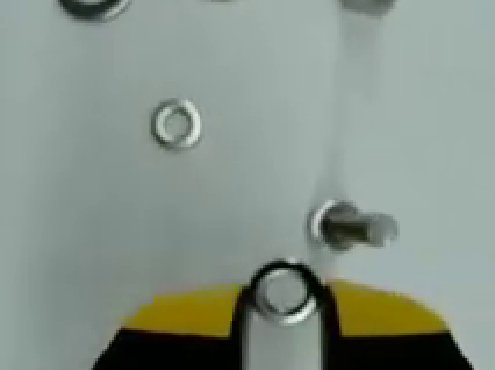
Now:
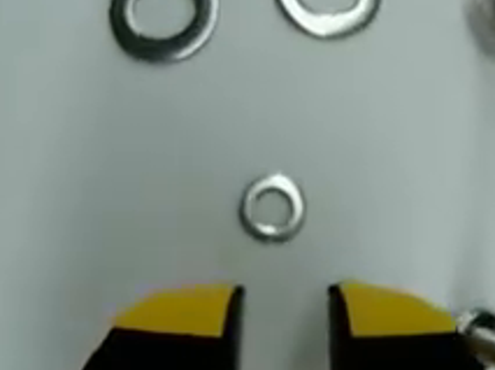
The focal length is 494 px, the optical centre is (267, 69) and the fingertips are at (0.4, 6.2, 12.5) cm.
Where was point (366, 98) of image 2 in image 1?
[248, 43]
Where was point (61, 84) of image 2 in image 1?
[20, 42]
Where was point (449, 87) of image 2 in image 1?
[317, 34]
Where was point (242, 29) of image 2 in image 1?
out of view
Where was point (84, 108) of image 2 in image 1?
[36, 65]
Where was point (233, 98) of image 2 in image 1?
[147, 45]
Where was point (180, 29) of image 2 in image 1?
out of view
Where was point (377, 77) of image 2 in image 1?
[260, 28]
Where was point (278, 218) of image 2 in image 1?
[180, 131]
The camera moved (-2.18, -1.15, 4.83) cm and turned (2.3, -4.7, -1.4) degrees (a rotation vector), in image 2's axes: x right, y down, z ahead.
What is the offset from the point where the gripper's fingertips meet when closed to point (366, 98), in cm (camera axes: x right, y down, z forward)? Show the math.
Match in image 1: (248, 43)
Lens distortion: small
With the camera's turn undone = (248, 43) rotated by (-2.3, 4.7, 1.4) degrees = (289, 63)
Parallax in x = 289 - 366 = -77 px
Pixels from centre = 289 - 267 = 22 px
Depth = (focal length * move right - pixels from centre * move ahead) / parallax = (494 * (-2.18) - 22 * 4.83) / (-77) = (-1076.92 - 106.26) / (-77) = -1183.18 / (-77) = 15.4 cm
Right of the camera = (x - centre x) * depth / focal length = (366 - 267) * 15.4 / 494 = 3.1 cm
Down from the camera = (y - centre y) * depth / focal length = (98 - 69) * 15.4 / 494 = 0.9 cm
From the fingertips = (right, down, depth) - fingertips = (3.1, 0.9, 15.4) - (0.4, 6.2, 12.5) = (2.7, -5.3, 2.9) cm
Would closing now pinch that exact spot? no
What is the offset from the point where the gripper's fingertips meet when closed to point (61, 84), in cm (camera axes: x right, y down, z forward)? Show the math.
Match in image 1: (20, 42)
Lens distortion: too large to triangulate
Estimated depth: about 14.9 cm
Right of the camera: about -6.6 cm
Down from the camera: about 0.5 cm
From the fingertips = (right, down, depth) - fingertips = (-6.6, 0.5, 14.9) - (0.4, 6.2, 12.5) = (-7.0, -5.7, 2.4) cm
Would closing now pinch that exact spot? no
